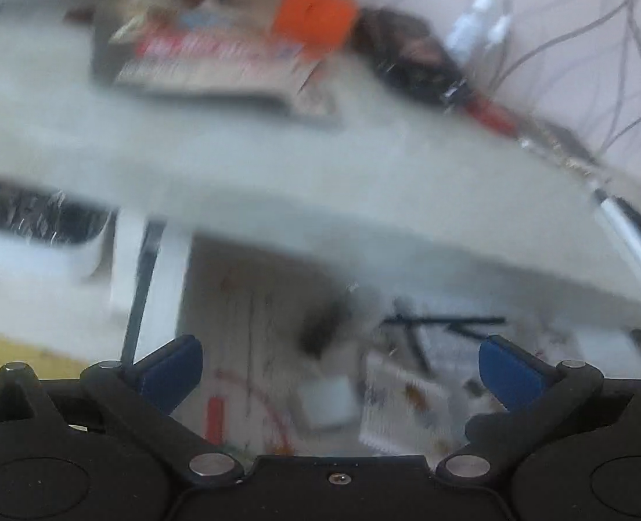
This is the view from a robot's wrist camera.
Give the depth of the spot at pixel x=333, y=164 relative to the camera.
=> I'd estimate 9.0 inches.
Give the depth of the spot at pixel x=423, y=309 relative to the camera.
=> I'd estimate 14.9 inches.
Give the depth of the spot at pixel x=194, y=212 relative to the camera.
=> I'd estimate 7.5 inches.
Give the depth of the spot at pixel x=434, y=301 relative to the camera.
=> I'd estimate 15.5 inches.
Give the depth of the spot at pixel x=432, y=418 relative to the camera.
=> I'd estimate 11.4 inches.
